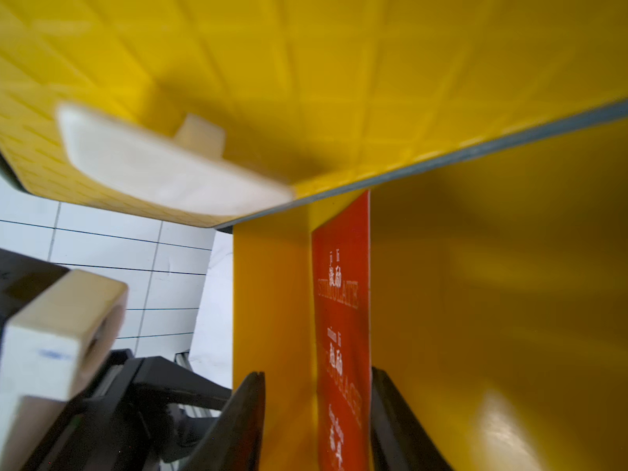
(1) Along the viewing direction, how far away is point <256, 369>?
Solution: In this image, the depth of point <256, 369> is roughly 153 millimetres.
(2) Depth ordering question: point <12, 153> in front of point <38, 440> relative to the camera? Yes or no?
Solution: yes
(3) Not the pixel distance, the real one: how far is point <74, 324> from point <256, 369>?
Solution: The distance separating point <74, 324> and point <256, 369> is roughly 93 millimetres.
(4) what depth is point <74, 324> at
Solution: Point <74, 324> has a depth from the camera of 84 millimetres.
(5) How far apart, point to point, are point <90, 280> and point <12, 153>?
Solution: A string stretched from point <90, 280> to point <12, 153> would measure 47 millimetres.
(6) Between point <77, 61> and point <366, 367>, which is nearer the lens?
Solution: Looking at point <366, 367> and point <77, 61>, the camera sits closer to point <77, 61>.
